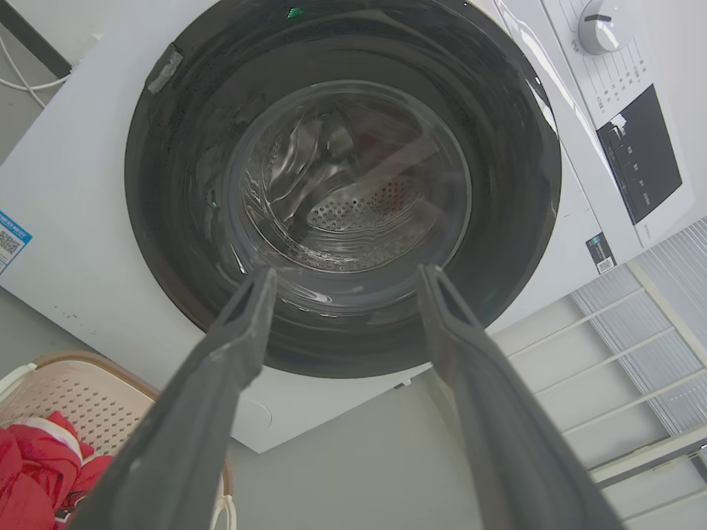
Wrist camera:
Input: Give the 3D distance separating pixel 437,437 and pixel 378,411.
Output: 0.445 m.
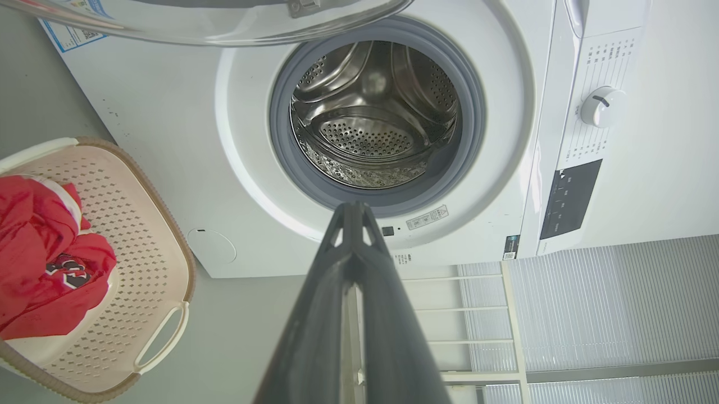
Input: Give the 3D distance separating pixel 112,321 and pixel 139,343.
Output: 0.081 m.
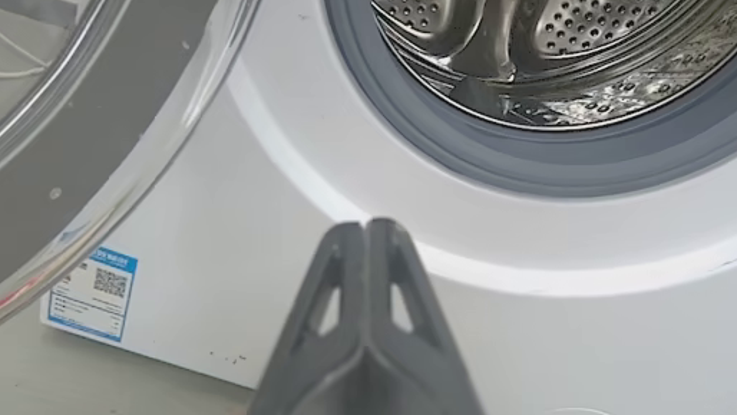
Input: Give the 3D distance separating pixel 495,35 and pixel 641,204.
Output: 0.399 m.
